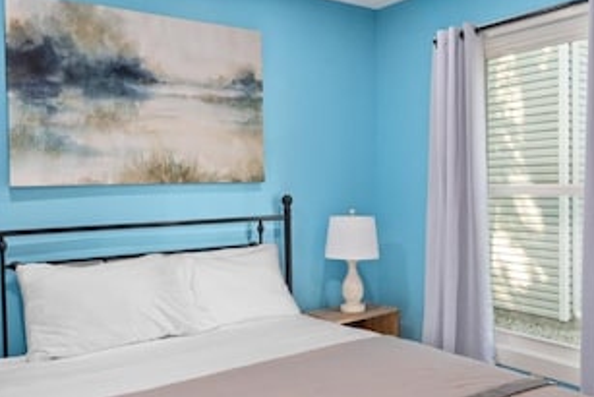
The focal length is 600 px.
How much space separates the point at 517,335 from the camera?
3103 mm

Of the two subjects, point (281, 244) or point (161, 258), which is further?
point (281, 244)

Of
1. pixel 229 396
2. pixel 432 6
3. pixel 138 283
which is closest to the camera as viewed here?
pixel 229 396

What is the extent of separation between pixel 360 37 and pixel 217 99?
116 cm

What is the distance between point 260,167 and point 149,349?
1.24m

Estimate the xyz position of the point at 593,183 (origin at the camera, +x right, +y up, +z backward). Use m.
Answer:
(1.28, 0.07, -2.48)

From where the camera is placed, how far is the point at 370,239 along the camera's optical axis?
11.1ft

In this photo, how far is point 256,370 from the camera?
2.19m

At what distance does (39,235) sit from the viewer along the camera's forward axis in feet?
9.07

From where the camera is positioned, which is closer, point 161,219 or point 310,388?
point 310,388

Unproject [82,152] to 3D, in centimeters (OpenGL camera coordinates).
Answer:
(-98, 22, -283)

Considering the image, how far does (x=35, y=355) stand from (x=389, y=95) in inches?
97.0

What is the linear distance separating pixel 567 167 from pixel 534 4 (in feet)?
2.71

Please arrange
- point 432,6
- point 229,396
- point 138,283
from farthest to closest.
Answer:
point 432,6 > point 138,283 > point 229,396

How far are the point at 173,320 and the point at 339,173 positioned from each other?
4.88 ft

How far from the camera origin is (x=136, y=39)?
2.96 m

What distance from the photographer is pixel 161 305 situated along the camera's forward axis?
8.88 ft

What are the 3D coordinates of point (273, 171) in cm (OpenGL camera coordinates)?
(-13, 16, -347)

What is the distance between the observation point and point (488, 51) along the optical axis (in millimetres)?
3151

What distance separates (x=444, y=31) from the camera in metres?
3.18

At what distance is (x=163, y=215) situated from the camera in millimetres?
3085

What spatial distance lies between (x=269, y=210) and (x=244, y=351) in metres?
1.16
